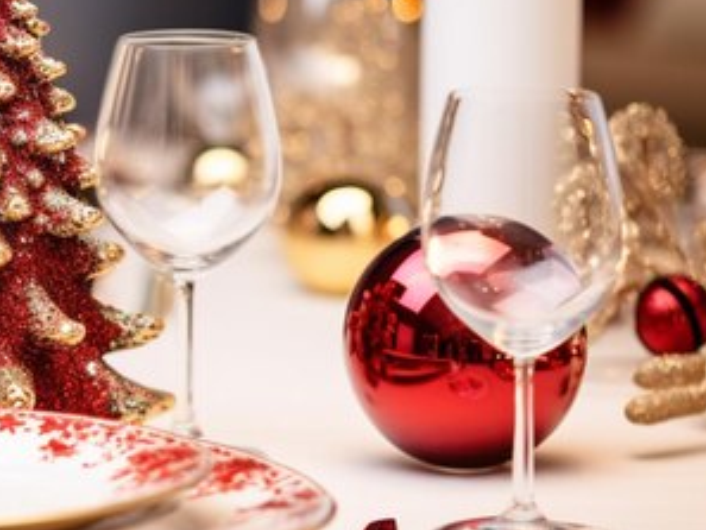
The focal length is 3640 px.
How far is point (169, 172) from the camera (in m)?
1.449
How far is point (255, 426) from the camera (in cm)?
150.7
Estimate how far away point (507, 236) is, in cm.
128.9
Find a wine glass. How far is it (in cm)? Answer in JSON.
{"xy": [521, 269], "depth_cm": 129.2}
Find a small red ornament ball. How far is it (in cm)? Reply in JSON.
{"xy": [443, 369], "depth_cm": 140.8}
